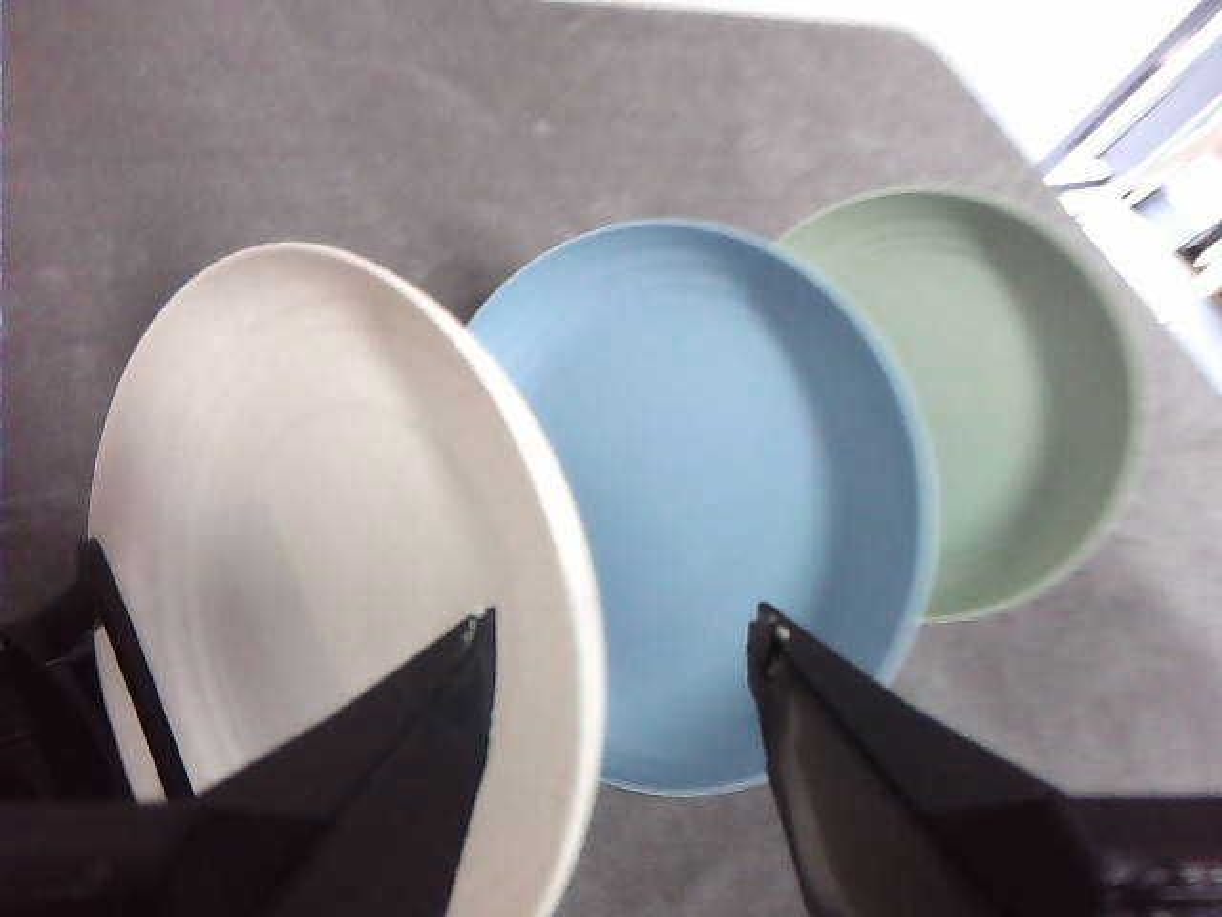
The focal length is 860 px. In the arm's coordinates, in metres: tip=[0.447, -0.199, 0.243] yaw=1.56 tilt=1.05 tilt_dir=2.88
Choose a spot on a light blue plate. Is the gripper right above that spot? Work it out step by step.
Light blue plate: at (732, 428)
Spot straight below the gripper: (360, 902)
Offset right in the picture ≈ 0.085 m
Offset up in the picture ≈ 0.139 m
Picture right, in the arm's axes = (cos(yaw), sin(yaw)) = (cos(1.56), sin(1.56)) = (0.011, 1.000)
Picture up, in the arm's axes = (-sin(yaw), cos(yaw)) = (-1.000, 0.011)
Move = offset right × picture right + offset up × picture up = 0.085 × (0.011, 1.000) + 0.139 × (-1.000, 0.011) = (-0.138, 0.087) m
New position = tip + move = (0.447, -0.199) + (-0.138, 0.087) = (0.309, -0.112) m
Length of the move = √((-0.138)² + 0.087²) = 0.163 m
Lined up (within 0.02 m)? 0.163 ≥ 0.02, so no
